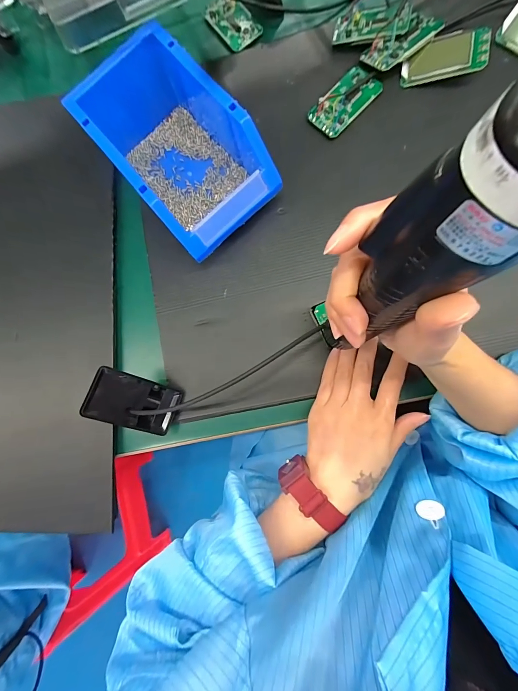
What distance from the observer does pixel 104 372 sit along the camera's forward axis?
27.9cm

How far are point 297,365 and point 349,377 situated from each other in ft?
0.198

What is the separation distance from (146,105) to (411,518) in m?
0.471

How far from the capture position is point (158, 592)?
290 millimetres

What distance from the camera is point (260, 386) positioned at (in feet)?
1.053

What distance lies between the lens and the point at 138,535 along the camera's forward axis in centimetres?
90.5

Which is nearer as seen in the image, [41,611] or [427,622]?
[427,622]

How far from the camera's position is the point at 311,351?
12.32 inches

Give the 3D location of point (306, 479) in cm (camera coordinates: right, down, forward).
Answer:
(4.0, 11.2, 25.3)

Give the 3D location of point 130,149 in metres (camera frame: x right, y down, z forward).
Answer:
(-0.145, -0.222, 0.343)

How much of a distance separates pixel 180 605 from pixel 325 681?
149 millimetres

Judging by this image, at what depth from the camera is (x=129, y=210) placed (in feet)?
1.151

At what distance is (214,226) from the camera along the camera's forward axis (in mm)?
291

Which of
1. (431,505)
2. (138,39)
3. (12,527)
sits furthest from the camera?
(12,527)

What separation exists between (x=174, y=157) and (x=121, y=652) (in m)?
0.501

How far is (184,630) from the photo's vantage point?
0.825 ft

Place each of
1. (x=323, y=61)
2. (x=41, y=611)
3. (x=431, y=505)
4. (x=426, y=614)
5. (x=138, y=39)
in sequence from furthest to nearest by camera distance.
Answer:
1. (x=41, y=611)
2. (x=323, y=61)
3. (x=138, y=39)
4. (x=431, y=505)
5. (x=426, y=614)

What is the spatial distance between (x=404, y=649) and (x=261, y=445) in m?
0.338

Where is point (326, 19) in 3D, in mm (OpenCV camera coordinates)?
(77, -369, 344)

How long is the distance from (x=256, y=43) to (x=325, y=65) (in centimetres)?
8.8

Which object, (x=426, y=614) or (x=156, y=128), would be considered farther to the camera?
(x=156, y=128)

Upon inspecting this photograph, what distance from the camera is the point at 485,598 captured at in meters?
0.165

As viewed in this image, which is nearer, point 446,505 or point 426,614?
point 426,614
